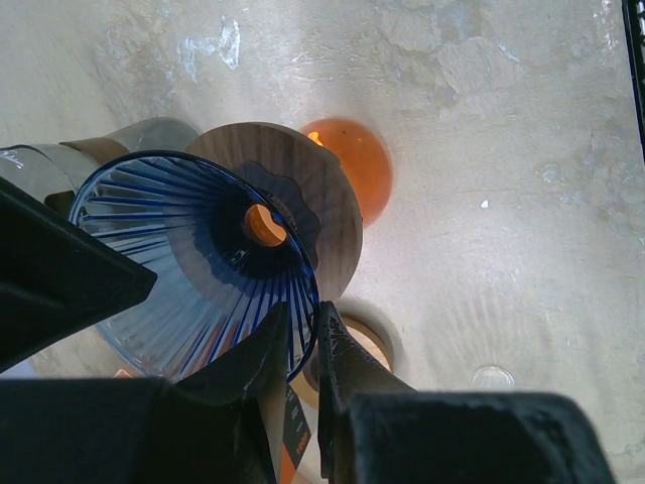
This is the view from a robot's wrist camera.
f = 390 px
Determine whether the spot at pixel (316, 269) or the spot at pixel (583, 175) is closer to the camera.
The spot at pixel (316, 269)

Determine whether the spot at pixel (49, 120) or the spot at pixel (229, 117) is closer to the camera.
The spot at pixel (229, 117)

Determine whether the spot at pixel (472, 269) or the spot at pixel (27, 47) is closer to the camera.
The spot at pixel (472, 269)

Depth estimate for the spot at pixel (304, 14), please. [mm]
276 mm

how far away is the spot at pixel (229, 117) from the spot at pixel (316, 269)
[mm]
210 mm

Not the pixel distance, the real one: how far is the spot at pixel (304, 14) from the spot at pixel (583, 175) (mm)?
221 mm

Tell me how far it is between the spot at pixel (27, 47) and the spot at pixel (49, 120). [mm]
63 mm

